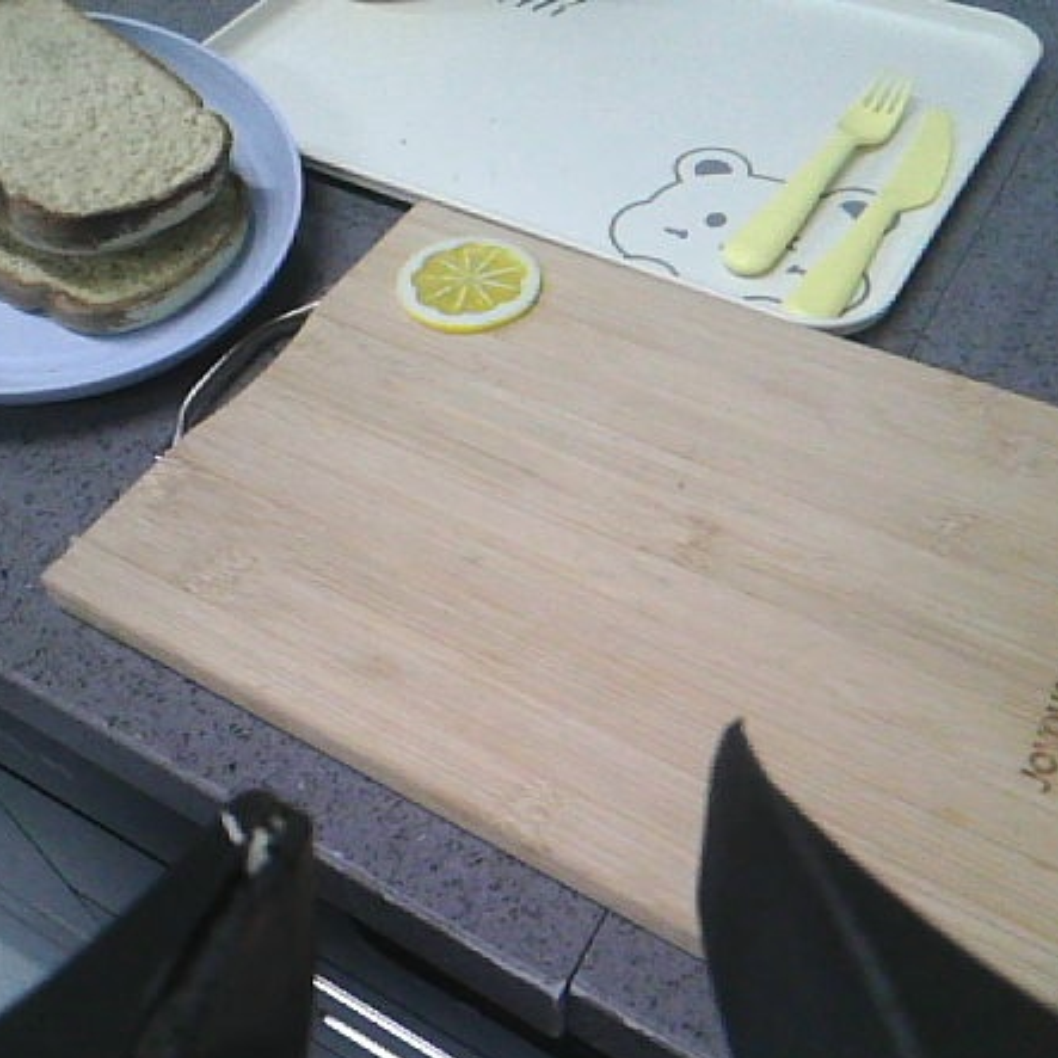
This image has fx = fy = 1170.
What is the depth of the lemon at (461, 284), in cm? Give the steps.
Real size ≈ 5.8 cm
Endpoints: (397, 284), (540, 284)
Apparent size = 540 − 397 = 143 px
Distance from the camera = focal length × real size / apparent size = 1170 × 5.8 / 143 = 47.5 cm
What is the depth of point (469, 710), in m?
0.356
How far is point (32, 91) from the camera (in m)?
0.510
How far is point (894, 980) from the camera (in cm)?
7.6
